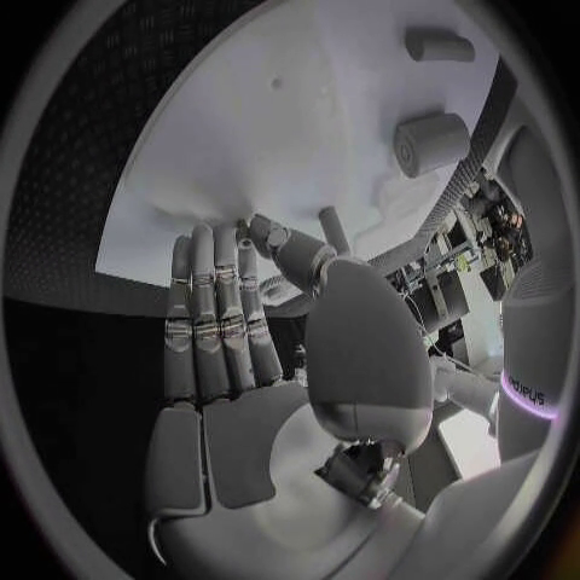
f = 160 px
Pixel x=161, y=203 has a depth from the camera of 7.7 centimeters.
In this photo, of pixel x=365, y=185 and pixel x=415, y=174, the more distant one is pixel x=365, y=185.
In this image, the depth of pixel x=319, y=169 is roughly 10.1 centimeters.
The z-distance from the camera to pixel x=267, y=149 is 7.7 centimeters.
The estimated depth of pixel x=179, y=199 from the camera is 8.1 centimeters.
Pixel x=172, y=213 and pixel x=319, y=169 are 10.4 centimeters apart.
